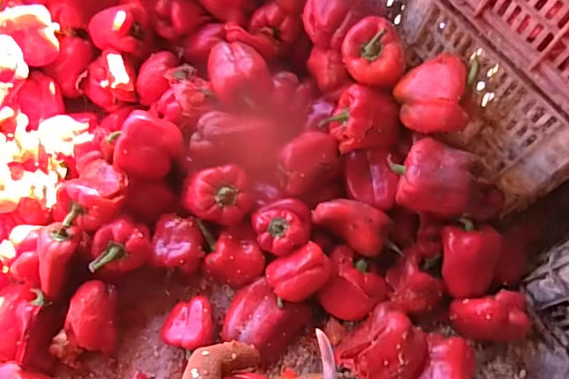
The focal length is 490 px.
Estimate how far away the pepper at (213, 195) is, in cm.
74.0
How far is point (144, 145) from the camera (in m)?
0.697
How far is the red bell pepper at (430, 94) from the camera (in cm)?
68.0
